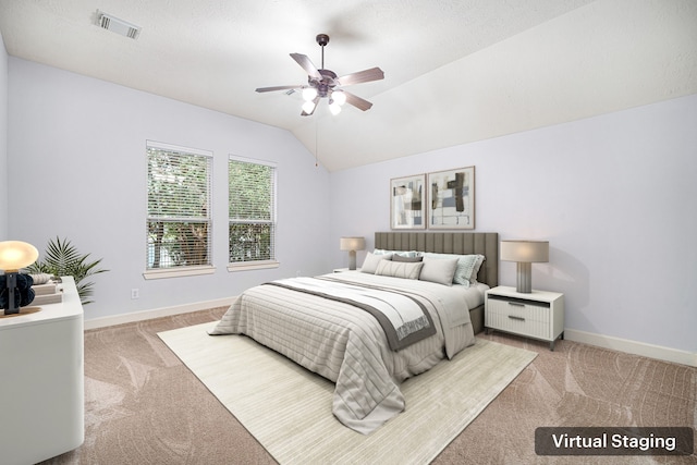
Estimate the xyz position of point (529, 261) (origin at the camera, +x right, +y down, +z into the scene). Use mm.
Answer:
(1879, 305, 3242)

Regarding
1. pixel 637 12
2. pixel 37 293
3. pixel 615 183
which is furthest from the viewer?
pixel 615 183

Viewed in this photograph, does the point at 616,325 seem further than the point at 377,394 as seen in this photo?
Yes

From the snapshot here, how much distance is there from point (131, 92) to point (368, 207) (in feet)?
12.2

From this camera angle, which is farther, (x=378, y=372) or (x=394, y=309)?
(x=394, y=309)

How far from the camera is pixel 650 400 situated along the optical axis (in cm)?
219

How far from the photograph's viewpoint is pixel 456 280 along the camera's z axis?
12.2ft

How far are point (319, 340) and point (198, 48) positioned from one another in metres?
2.97

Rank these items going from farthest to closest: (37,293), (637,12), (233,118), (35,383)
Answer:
(233,118), (637,12), (37,293), (35,383)

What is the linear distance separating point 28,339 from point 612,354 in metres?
4.39

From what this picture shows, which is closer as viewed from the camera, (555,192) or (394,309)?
(394,309)

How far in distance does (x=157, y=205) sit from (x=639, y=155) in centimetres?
549

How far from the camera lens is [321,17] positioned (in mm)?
2588

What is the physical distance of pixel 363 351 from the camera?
2152 millimetres

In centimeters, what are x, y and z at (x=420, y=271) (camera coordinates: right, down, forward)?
(90, 48, 387)

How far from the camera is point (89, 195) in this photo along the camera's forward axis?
3688mm

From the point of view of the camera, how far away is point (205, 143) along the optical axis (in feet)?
15.0

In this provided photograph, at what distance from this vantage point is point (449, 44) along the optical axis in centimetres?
292

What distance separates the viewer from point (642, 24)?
7.86 feet

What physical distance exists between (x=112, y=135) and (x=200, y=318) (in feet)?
8.28

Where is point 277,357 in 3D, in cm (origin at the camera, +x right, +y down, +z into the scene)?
(-66, 116, 289)

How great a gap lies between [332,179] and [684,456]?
5498 mm

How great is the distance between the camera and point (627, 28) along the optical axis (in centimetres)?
245
